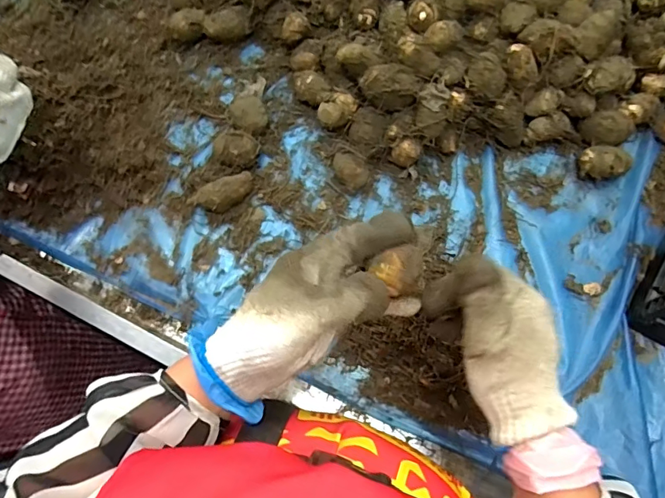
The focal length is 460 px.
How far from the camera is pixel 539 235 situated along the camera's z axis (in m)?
0.496

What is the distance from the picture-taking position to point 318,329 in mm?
303

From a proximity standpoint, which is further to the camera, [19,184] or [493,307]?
[19,184]

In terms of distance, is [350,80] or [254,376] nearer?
[254,376]

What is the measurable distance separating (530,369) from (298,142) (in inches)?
13.91

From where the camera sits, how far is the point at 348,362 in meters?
0.464

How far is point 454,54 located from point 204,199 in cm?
30.6

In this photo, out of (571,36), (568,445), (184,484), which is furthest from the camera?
(571,36)

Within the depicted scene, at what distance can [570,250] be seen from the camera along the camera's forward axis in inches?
19.60

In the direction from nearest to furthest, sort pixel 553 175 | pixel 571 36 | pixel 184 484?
pixel 184 484, pixel 571 36, pixel 553 175

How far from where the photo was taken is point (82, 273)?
496 millimetres

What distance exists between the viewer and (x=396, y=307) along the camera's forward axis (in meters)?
0.347

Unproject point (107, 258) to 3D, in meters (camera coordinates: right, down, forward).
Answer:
(-0.240, 0.010, 0.496)

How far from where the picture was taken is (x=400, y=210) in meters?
0.506

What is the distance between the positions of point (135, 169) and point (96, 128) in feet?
0.212

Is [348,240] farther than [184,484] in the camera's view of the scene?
Yes

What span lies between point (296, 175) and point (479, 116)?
0.211 m

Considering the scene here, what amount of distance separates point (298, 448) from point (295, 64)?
41.3 centimetres

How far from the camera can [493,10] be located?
49.9 cm

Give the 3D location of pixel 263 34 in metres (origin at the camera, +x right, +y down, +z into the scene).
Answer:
(-0.082, -0.259, 0.556)

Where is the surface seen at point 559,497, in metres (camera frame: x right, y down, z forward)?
(0.143, 0.156, 0.285)

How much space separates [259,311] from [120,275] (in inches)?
10.13

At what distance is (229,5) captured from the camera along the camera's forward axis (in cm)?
54.4
